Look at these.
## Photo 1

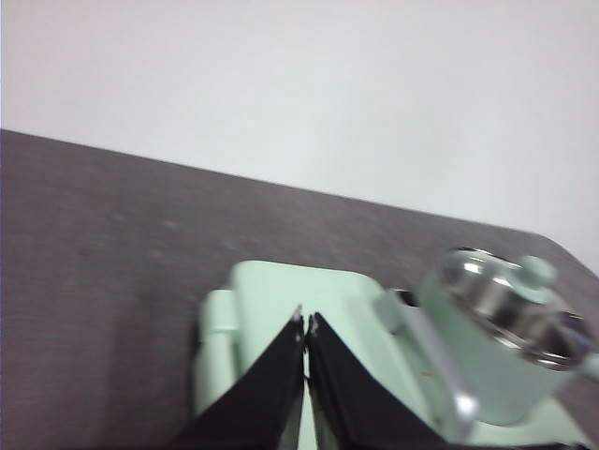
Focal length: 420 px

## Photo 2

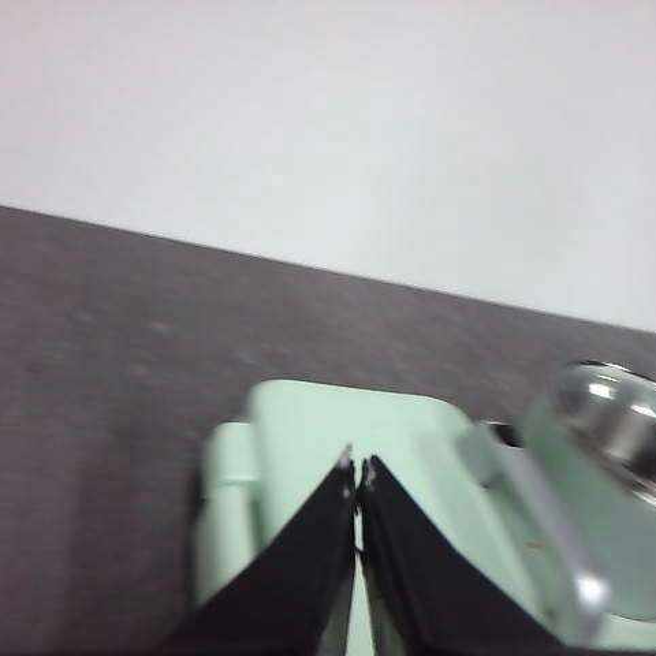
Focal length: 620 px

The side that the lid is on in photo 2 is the right.
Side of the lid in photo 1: right.
